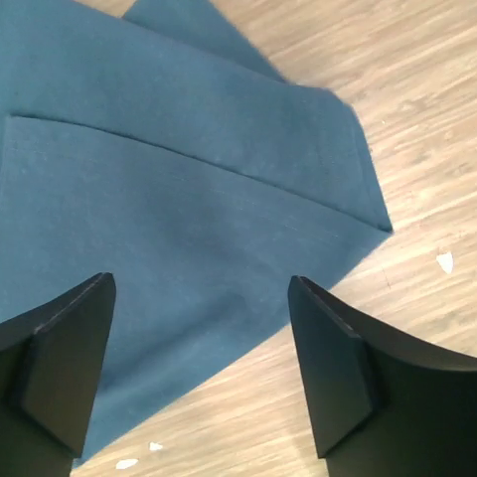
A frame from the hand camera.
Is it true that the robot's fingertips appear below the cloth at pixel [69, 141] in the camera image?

yes

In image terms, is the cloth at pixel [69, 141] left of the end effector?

yes

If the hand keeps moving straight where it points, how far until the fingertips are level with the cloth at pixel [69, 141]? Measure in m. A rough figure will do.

0.13

